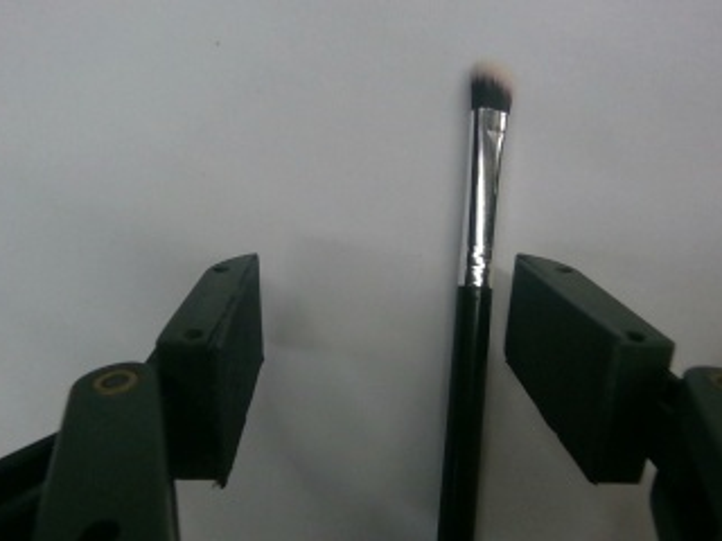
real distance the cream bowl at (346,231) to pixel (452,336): no cream bowl in this image
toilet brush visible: false
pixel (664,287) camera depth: 10.9cm
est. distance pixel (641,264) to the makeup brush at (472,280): 3.8cm
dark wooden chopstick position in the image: not found
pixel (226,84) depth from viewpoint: 11.9cm
